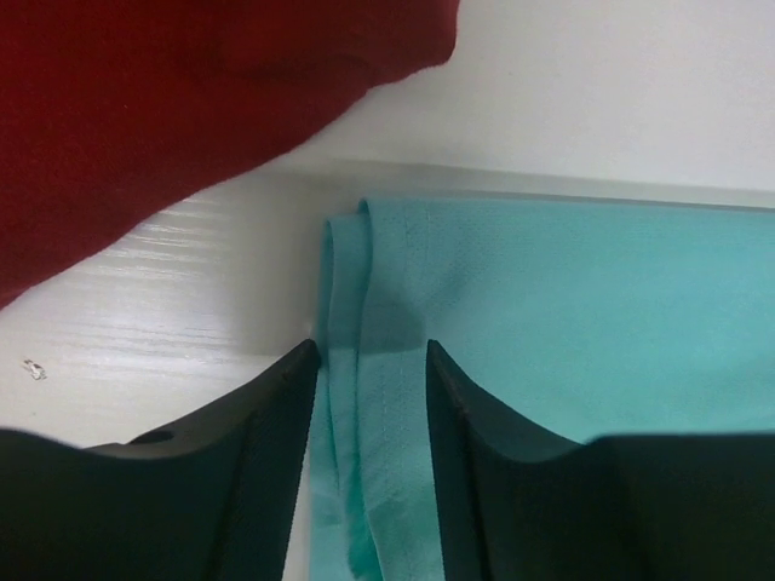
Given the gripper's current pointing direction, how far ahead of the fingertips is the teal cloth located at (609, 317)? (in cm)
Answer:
1.8cm
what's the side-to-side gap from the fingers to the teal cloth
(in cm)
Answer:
Right by 8.4cm
